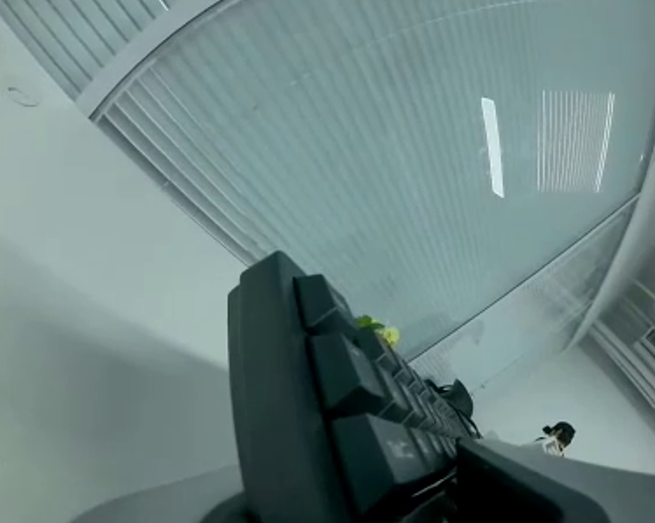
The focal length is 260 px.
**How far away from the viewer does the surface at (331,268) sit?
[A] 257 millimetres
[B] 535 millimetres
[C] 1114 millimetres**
[B] 535 millimetres

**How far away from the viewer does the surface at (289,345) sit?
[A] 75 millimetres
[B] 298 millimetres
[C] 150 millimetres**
[A] 75 millimetres

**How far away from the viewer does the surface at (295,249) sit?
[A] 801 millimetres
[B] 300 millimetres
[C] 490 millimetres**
[C] 490 millimetres

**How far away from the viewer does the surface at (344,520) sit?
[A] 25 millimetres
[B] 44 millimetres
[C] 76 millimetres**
[B] 44 millimetres

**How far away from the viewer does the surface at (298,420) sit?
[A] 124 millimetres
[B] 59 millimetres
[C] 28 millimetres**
[B] 59 millimetres

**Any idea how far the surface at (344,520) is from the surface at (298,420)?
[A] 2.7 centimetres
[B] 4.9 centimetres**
[A] 2.7 centimetres

